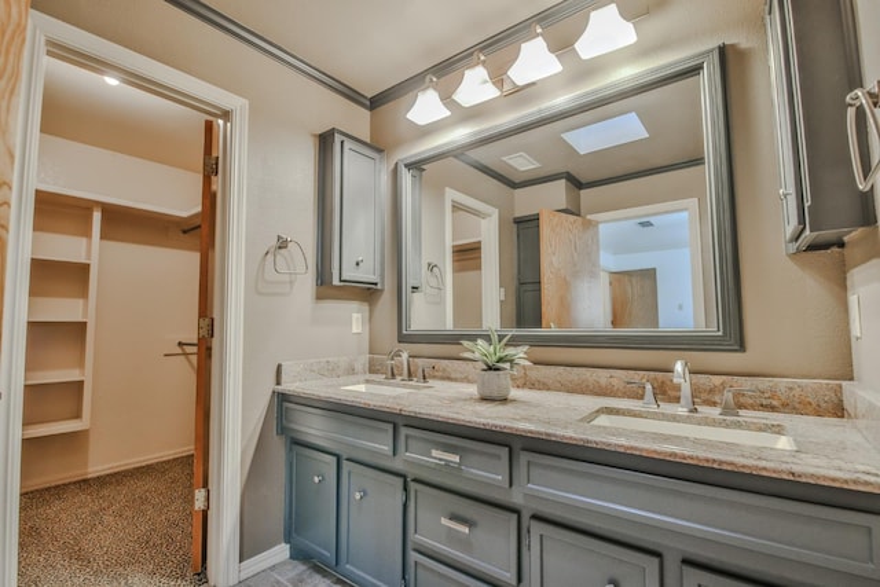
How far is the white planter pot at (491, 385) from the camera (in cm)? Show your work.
Endpoints: (476, 385), (511, 385)
Actual span ≈ 12.9 cm
Apparent span = 511 - 476 = 35 px
Focal length ≈ 420 px
Distance from the camera = focal length × actual span / apparent span = 420 × 12.9 / 35 = 154.8 cm
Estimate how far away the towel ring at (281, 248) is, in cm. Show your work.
Endpoints: (264, 256), (306, 256)
Actual span ≈ 21.3 cm
Apparent span = 306 - 264 = 42 px
Distance from the camera = focal length × actual span / apparent span = 420 × 21.3 / 42 = 213.0 cm
